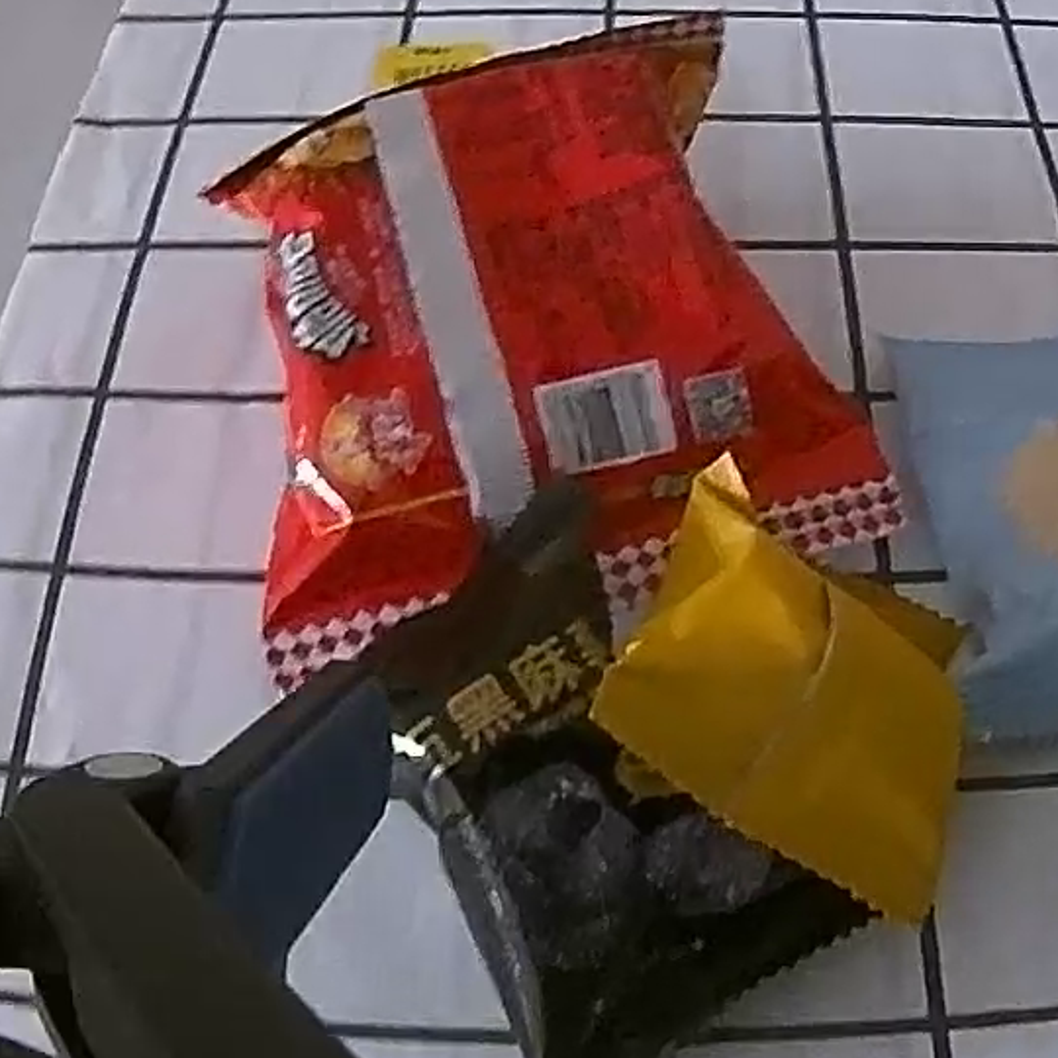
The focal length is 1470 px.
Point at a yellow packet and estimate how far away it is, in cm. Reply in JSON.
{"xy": [788, 718], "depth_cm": 18.6}
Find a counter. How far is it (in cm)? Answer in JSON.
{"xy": [24, 130], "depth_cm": 30.1}
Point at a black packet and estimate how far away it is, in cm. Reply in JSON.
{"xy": [612, 835], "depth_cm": 18.0}
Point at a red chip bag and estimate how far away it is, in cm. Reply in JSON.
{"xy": [533, 306], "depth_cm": 22.5}
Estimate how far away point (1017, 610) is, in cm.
22.2
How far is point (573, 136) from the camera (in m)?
0.242
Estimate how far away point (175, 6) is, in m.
0.330
